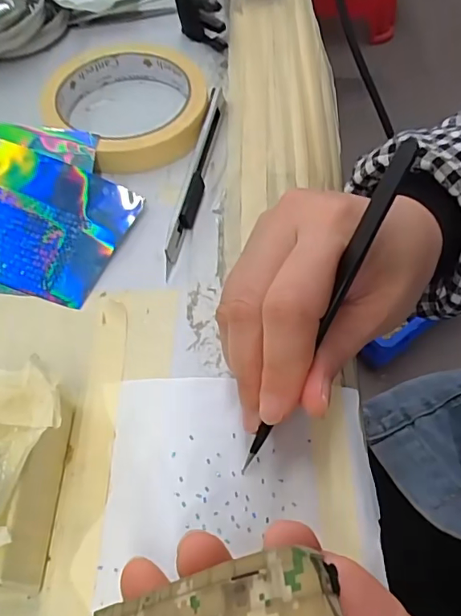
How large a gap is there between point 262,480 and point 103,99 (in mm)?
268

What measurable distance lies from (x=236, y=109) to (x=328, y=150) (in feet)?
0.202

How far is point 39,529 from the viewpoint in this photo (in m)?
0.177

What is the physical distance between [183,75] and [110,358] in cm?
19.3

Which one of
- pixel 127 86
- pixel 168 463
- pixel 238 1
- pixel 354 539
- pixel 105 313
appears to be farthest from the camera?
pixel 238 1

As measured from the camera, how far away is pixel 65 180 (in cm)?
29.0

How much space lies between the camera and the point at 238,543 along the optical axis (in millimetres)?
183

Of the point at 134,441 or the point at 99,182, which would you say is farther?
the point at 99,182

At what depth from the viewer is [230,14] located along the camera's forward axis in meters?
0.395

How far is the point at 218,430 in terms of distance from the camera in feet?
0.692

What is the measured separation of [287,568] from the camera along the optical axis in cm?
8.9

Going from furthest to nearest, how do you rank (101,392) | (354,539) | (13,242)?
(13,242), (101,392), (354,539)

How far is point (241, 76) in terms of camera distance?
0.344 m

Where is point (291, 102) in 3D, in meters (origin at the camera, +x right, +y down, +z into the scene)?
(0.039, -0.123, 0.331)

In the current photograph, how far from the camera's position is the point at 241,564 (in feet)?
0.321

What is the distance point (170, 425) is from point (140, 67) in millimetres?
248

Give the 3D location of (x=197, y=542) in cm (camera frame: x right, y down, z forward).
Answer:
(-0.9, 6.6, 13.0)

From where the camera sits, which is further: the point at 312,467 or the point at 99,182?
the point at 99,182

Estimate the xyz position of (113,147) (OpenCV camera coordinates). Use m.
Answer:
(-0.063, -0.085, 0.301)

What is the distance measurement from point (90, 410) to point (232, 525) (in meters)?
0.083

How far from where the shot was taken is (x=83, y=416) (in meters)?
0.221

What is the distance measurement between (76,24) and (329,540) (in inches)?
15.15

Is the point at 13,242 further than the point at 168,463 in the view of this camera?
Yes
